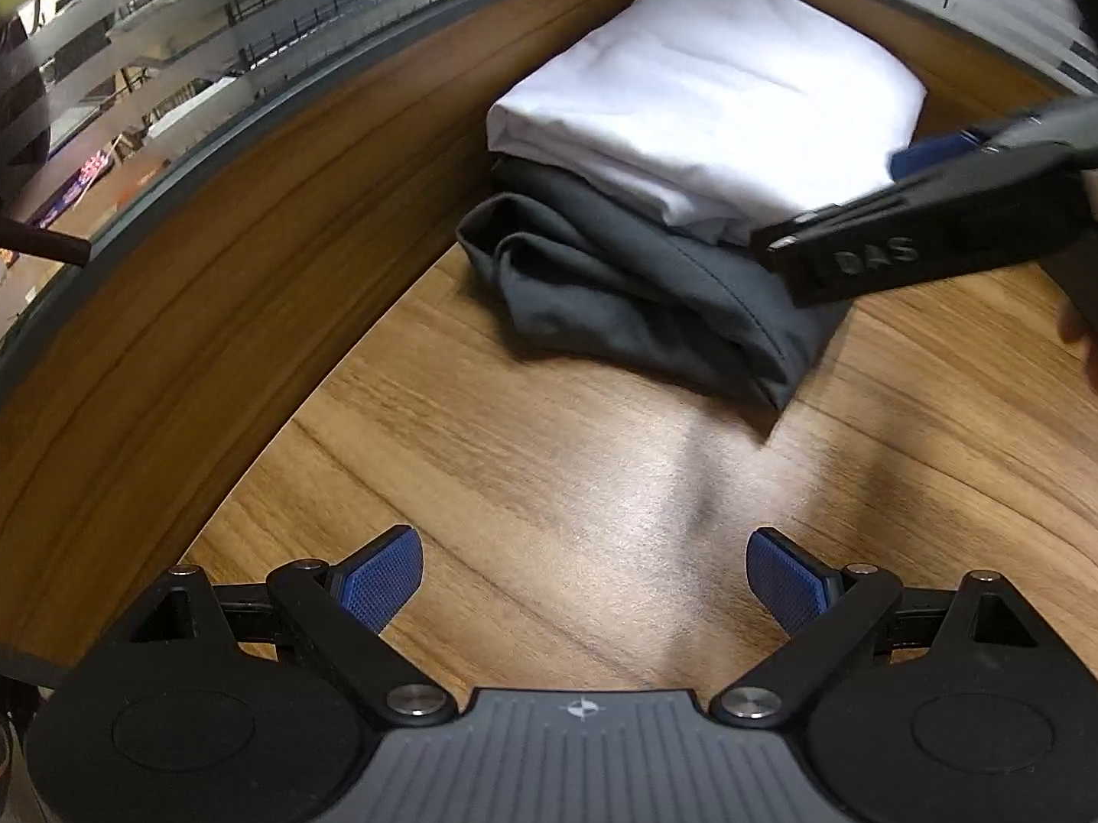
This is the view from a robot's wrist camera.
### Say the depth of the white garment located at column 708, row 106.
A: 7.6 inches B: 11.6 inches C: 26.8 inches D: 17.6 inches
B

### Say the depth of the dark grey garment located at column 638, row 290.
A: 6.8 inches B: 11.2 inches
B

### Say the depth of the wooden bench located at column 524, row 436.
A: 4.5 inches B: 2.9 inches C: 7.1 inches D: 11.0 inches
D

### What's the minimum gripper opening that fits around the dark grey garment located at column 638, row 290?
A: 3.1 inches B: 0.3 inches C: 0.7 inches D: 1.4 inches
A

